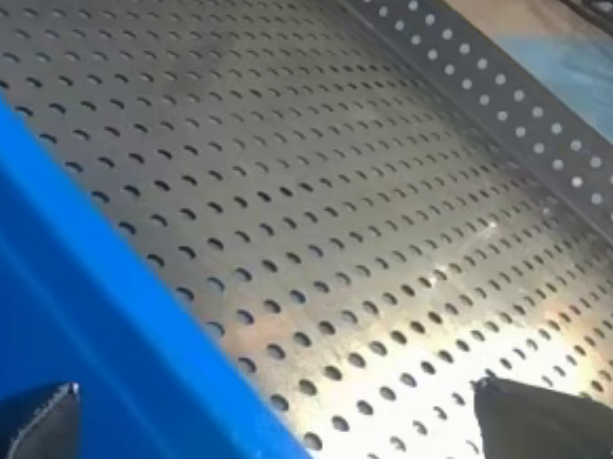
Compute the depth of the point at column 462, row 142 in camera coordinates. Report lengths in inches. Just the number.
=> 19.1
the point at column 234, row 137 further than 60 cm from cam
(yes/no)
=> no
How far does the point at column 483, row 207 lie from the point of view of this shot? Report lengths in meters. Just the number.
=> 0.432
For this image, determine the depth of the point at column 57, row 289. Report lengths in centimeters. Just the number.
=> 15.2
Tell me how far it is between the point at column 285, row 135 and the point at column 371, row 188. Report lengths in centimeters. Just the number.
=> 4.5
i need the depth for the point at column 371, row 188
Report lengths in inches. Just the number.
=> 14.8
